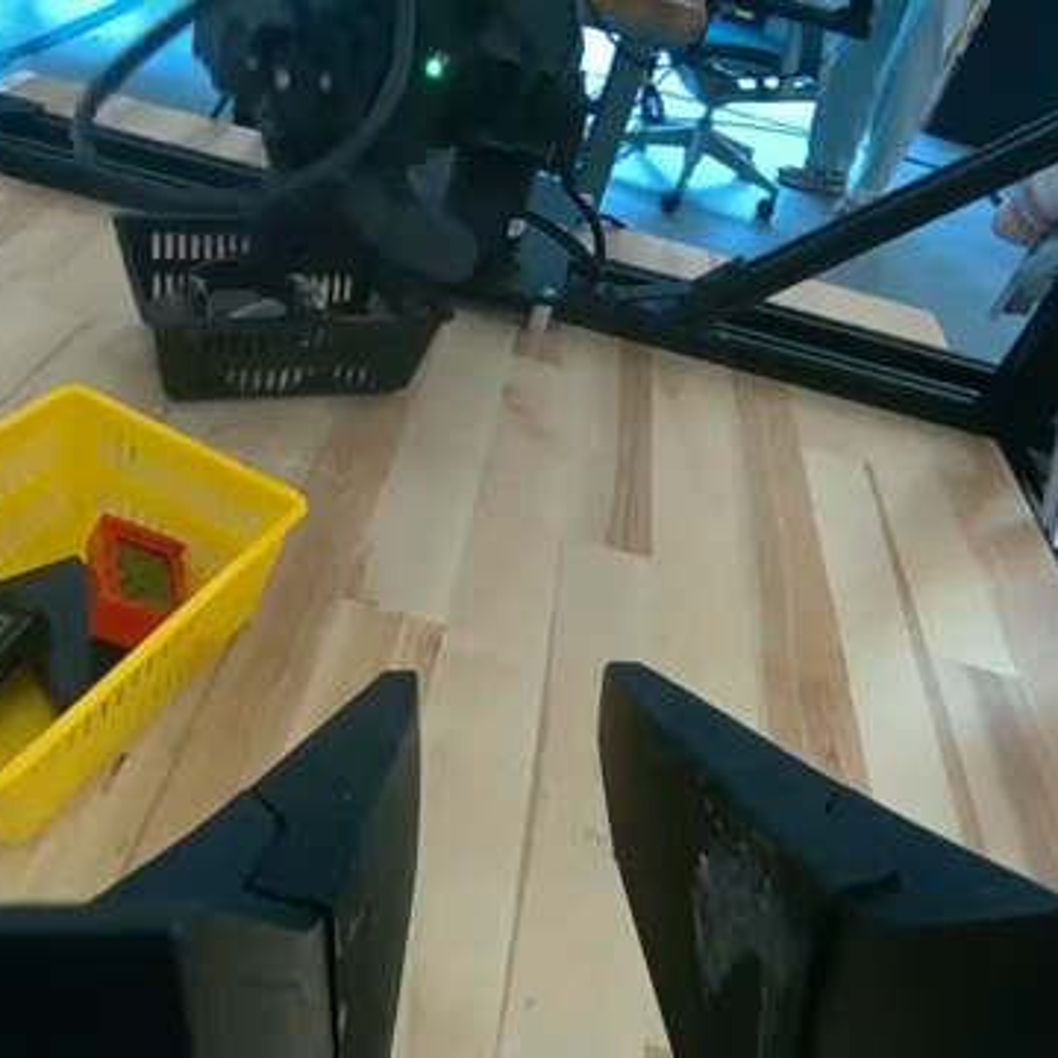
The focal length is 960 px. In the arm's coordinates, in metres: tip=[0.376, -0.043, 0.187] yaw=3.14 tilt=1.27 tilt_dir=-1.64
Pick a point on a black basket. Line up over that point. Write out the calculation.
Black basket: pixel (351, 351)
Going straight down, the gripper lands: below the image
Error right in the image ≈ -0.023 m
Error up in the image ≈ 0.367 m
Image right, in the arm's axes = (cos(yaw), sin(yaw)) = (cos(3.14), sin(3.14)) = (-1.000, 0.002)
Image up, in the arm's axes = (-sin(yaw), cos(yaw)) = (-0.002, -1.000)
Move = error right * image right + error up * image up = -0.023 * (-1.000, 0.002) + 0.367 * (-0.002, -1.000) = (0.022, -0.367) m
Goal = tip + move = (0.376, -0.043) + (0.022, -0.367) = (0.398, -0.410) m
Length of the move = sqrt(0.022^2 + (-0.367)^2) = 0.368 m
Lined up to begin with (within 0.02 m)? 0.368 >= 0.02, so no
